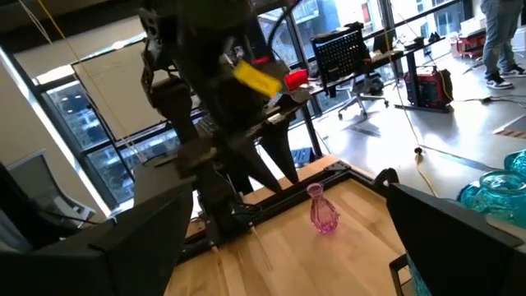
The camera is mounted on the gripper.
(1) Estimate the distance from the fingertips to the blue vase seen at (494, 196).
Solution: 0.210 meters
